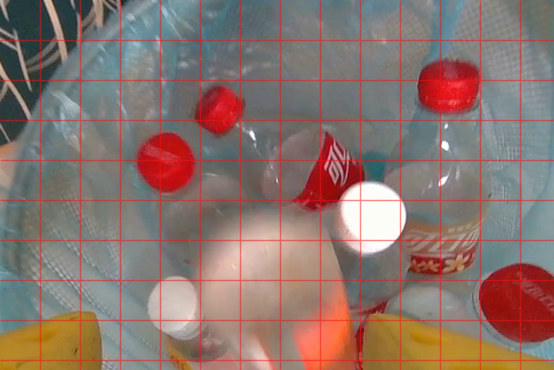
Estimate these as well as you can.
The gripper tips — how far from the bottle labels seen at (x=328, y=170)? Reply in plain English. Distance from the claw tips to the bottle labels seen at (x=328, y=170) is estimated at 23.1cm.
